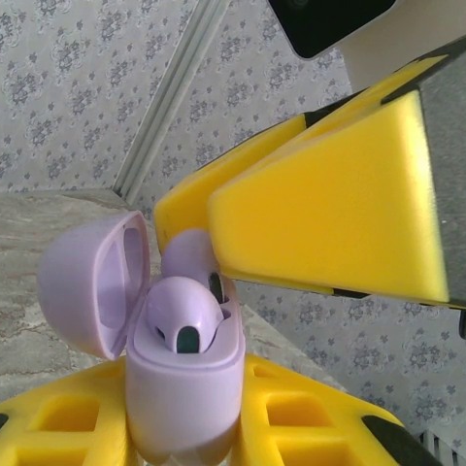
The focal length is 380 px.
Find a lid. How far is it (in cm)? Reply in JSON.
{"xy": [93, 269], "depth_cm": 6.0}
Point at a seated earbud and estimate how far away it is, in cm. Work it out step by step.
Location: (184, 313)
Opposite edges: (155, 286), (211, 342)
Apparent size = √((211 − 155)² + (342 − 286)²) = 79 px
True size ≈ 1.3 cm
Depth = focal length × true size / apparent size = 380 × 1.3 / 79 = 6.3 cm
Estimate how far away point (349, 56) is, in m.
0.141
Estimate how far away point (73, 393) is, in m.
0.067
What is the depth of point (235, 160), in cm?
10.2
